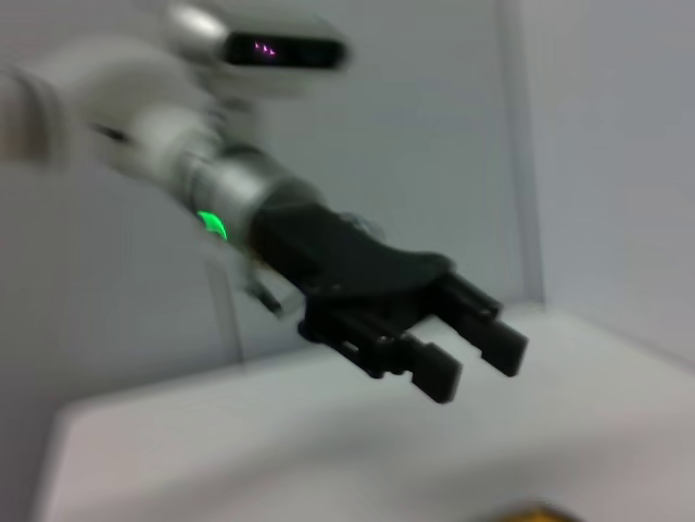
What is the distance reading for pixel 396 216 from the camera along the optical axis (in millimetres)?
786

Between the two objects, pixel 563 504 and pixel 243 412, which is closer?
pixel 563 504

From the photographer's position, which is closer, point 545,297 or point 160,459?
point 160,459

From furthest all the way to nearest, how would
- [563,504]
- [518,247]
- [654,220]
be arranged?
[518,247], [654,220], [563,504]

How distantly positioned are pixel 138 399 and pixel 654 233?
57.6cm

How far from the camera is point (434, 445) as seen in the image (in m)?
0.581

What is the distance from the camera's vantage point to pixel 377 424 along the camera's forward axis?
0.627 metres

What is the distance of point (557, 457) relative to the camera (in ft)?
1.777

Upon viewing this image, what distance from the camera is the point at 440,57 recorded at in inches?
29.72

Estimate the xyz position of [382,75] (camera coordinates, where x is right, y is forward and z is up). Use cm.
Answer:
(3.1, 74.0, 21.0)

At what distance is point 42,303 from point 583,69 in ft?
2.055

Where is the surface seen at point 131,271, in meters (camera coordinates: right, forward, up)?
(-0.244, 0.724, -0.009)

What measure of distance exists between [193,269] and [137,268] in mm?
60

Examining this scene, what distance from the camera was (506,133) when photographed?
80.8 centimetres

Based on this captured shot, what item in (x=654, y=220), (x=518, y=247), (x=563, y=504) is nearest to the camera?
(x=563, y=504)

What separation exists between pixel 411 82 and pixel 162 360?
1.403 feet

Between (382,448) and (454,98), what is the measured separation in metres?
0.413

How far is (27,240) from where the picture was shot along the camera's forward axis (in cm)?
69.1

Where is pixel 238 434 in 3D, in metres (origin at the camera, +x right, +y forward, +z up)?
(-0.113, 0.639, -0.166)

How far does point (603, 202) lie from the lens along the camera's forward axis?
73.1cm

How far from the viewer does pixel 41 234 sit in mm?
693

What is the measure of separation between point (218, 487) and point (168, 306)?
0.838 ft

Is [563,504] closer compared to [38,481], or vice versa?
[563,504]
